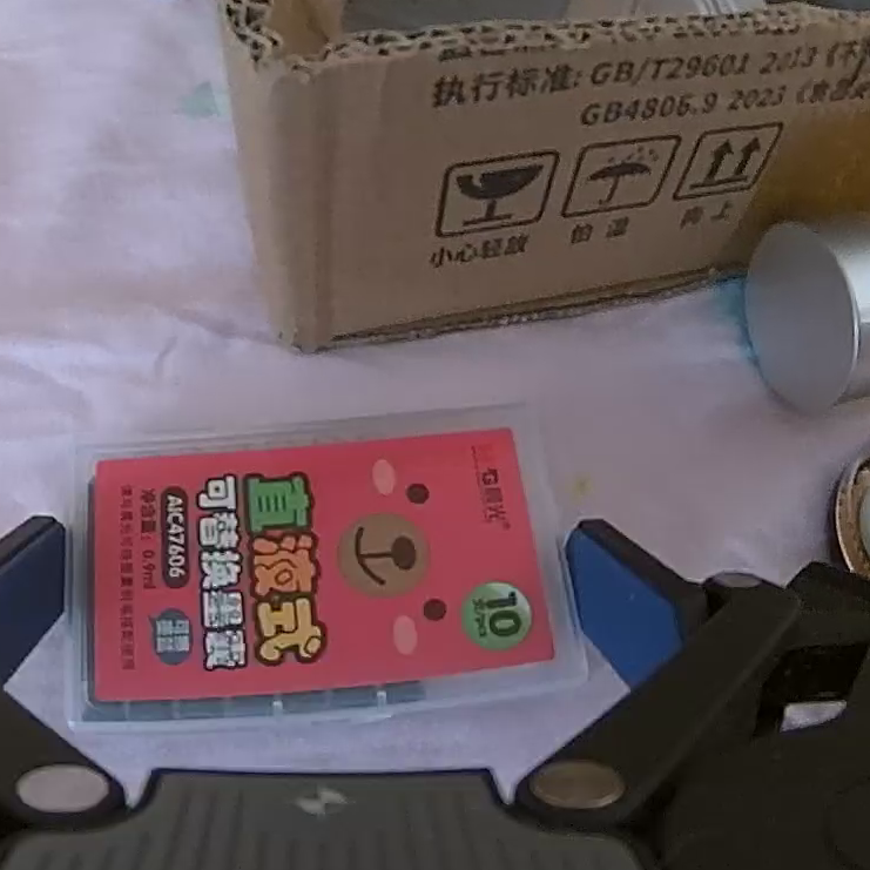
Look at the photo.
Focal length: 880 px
Hit the red label at (268, 571) from its left side, as seen in the image: would it move toward the picture's middle?
yes
Is the red label at (268, 571) closer to the image's left edge than to its right edge?
yes
